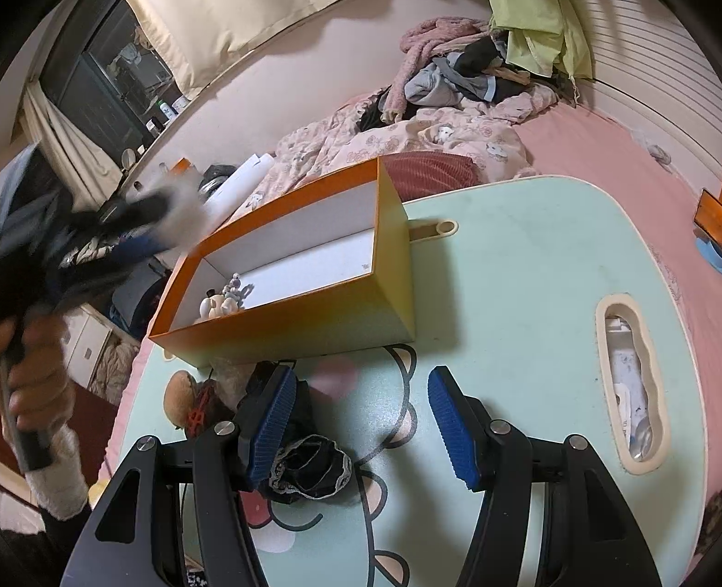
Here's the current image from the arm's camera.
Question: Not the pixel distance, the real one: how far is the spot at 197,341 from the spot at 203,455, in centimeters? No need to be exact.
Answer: Approximately 17 cm.

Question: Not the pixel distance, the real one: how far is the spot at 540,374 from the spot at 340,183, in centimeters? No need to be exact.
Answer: Approximately 20 cm.

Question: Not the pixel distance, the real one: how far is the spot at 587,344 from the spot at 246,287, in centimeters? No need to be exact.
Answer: Approximately 31 cm.

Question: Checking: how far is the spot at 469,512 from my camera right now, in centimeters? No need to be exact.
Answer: Approximately 10 cm.

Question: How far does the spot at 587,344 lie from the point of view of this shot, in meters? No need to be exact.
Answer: Approximately 0.12 m.

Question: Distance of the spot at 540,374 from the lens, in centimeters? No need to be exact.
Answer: Approximately 12 cm.

